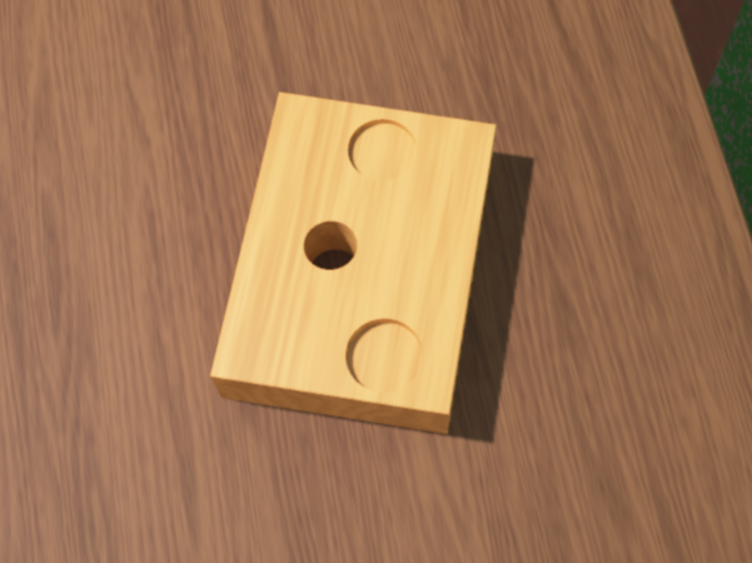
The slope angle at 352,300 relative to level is 0 deg.
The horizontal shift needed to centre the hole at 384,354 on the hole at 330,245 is 6 centimetres.
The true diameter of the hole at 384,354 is 4 centimetres.
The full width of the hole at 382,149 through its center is 4 centimetres.
